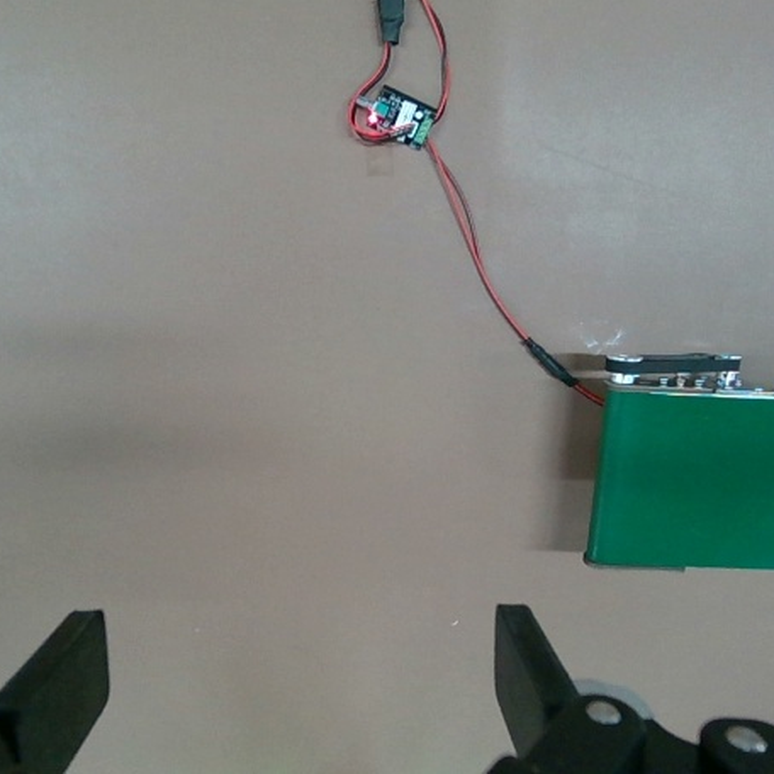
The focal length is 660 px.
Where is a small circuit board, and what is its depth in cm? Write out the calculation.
Position in the image: (396, 111)
Edge pixels: (374, 105), (428, 130)
Size in pixels = √((428 − 374)² + (130 − 105)²) = 60 px
True size ≈ 4.8 cm
Depth = focal length × true size ÷ size in pixels = 660 × 4.8 ÷ 60 = 52.8 cm
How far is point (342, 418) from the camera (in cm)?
59.5
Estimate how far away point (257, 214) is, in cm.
55.8
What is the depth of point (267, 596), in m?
0.630
